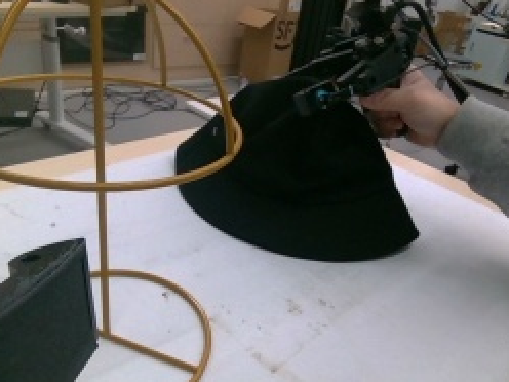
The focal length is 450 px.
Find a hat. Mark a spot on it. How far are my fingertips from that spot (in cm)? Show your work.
Where the fingertips would meet: at (301, 259), depth ≈ 11.2 cm
Hat: at (304, 198), depth ≈ 51.0 cm
Ahead = object depth - fingertip depth = 51.0 - 11.2 = 39.8 cm
Right of the fingertips ≈ 4.2 cm
Down from the fingertips ≈ -4.7 cm
Straight-line distance = √(ahead² + right² + down²) = √(39.8² + 4.2² + (-4.7)²) = 40.3 cm
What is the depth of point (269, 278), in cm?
44.0
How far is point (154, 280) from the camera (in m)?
0.41
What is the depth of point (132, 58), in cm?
249.8
